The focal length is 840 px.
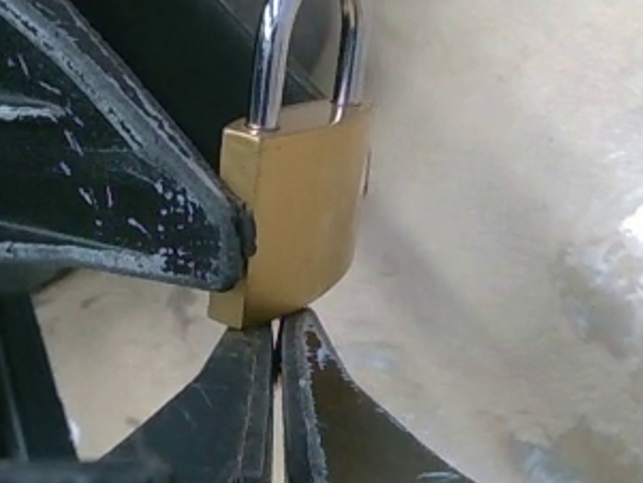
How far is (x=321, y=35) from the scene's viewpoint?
296 mm

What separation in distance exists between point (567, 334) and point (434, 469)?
159mm

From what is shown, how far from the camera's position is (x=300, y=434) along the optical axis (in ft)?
0.295

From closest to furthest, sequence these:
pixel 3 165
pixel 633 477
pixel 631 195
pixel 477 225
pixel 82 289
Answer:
pixel 3 165 → pixel 633 477 → pixel 631 195 → pixel 477 225 → pixel 82 289

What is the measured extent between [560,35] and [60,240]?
0.199 metres

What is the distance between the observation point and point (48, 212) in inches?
5.21

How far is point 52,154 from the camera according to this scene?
0.128 meters

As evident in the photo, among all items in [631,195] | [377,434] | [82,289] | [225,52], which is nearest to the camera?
[377,434]

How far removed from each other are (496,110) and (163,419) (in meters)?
0.209

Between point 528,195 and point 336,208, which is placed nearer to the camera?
point 336,208

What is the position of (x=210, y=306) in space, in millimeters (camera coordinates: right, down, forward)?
(-17, 10, 131)

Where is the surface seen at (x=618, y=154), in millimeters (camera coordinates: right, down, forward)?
(85, -25, 244)

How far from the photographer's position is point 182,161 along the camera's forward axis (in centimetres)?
12.0

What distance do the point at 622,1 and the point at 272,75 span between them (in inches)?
7.32

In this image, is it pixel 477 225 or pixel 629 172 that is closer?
pixel 629 172

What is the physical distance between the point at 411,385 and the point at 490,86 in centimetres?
10.4

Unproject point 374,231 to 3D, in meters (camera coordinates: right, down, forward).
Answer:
(0.018, -0.003, 0.287)

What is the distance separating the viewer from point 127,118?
120 mm

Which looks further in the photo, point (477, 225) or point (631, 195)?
point (477, 225)

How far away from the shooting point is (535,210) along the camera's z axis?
0.829 feet

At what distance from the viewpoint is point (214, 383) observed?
0.344 ft

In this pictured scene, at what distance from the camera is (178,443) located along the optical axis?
86 millimetres

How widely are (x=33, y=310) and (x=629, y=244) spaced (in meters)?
0.272
